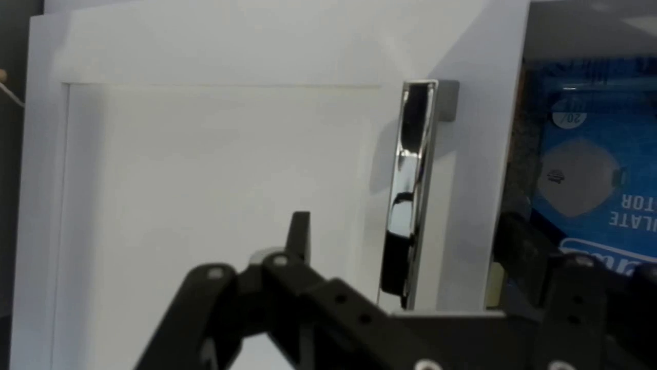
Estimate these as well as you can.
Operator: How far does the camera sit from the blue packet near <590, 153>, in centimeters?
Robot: 27.2
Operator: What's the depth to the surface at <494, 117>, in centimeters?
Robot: 15.6
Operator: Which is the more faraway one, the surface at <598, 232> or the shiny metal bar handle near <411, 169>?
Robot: surface at <598, 232>
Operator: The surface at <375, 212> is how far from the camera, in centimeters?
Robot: 18.3
